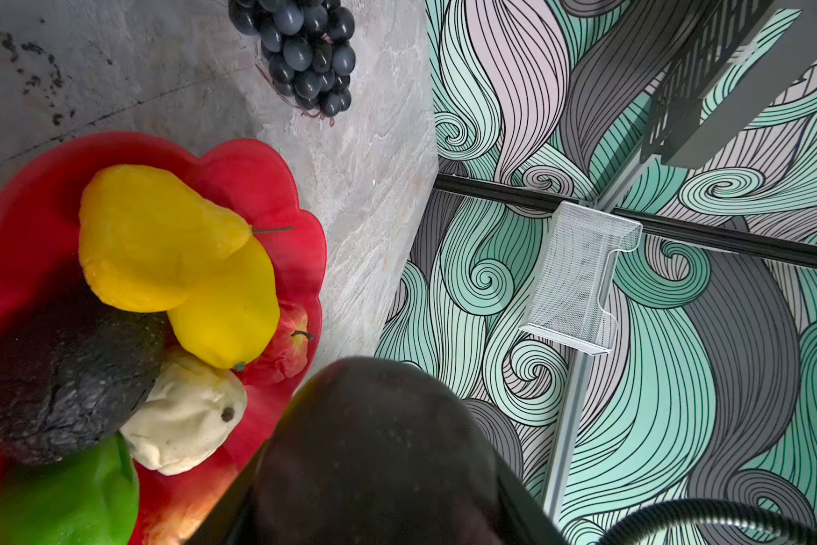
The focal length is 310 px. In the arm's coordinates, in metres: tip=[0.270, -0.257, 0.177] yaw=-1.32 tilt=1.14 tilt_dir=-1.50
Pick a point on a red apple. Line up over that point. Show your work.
Red apple: pixel (279, 364)
Going straight down, the gripper lands at: (105, 324)
Gap right in the image ≈ 0.063 m
Gap up in the image ≈ -0.082 m
Image right, in the arm's axes = (cos(yaw), sin(yaw)) = (cos(-1.32), sin(-1.32)) = (0.248, -0.969)
Image up, in the arm's axes = (-sin(yaw), cos(yaw)) = (0.969, 0.248)
Move = gap right × image right + gap up × image up = 0.063 × (0.248, -0.969) + (-0.082) × (0.969, 0.248) = (-0.064, -0.081) m
Target = tip + move = (0.270, -0.257) + (-0.064, -0.081) = (0.206, -0.338) m
Length of the move = √((-0.064)² + (-0.081)²) = 0.103 m
Lined up before moving (within 0.02 m)? 0.103 ≥ 0.02, so no
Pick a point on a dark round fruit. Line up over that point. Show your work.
Dark round fruit: pixel (341, 31)
Going straight down, the gripper lands at: (105, 324)
Gap right in the image ≈ 0.187 m
Gap up in the image ≈ 0.094 m
Image right, in the arm's axes = (cos(yaw), sin(yaw)) = (cos(-1.32), sin(-1.32)) = (0.248, -0.969)
Image up, in the arm's axes = (-sin(yaw), cos(yaw)) = (0.969, 0.248)
Move = gap right × image right + gap up × image up = 0.187 × (0.248, -0.969) + 0.094 × (0.969, 0.248) = (0.137, -0.158) m
Target = tip + move = (0.270, -0.257) + (0.137, -0.158) = (0.407, -0.415) m
Length of the move = √(0.137² + (-0.158)²) = 0.209 m
Lined up before moving (within 0.02 m)? 0.209 ≥ 0.02, so no
